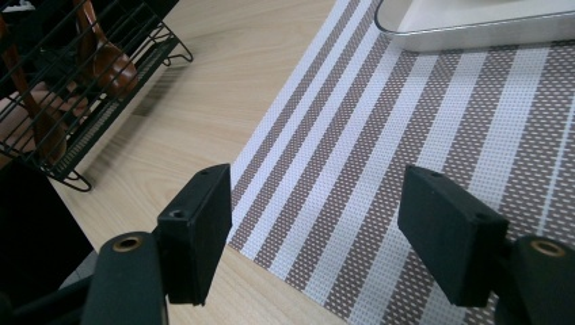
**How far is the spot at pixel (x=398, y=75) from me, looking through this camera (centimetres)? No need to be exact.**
roughly 17 centimetres

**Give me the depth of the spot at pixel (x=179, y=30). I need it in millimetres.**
roughly 491 millimetres

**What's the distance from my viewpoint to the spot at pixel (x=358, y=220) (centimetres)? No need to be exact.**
roughly 13 centimetres

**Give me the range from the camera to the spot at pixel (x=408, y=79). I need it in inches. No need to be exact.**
roughly 6 inches

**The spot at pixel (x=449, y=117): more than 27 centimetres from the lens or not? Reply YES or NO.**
NO

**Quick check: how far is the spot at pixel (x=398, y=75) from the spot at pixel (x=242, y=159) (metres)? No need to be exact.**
roughly 0.11 metres

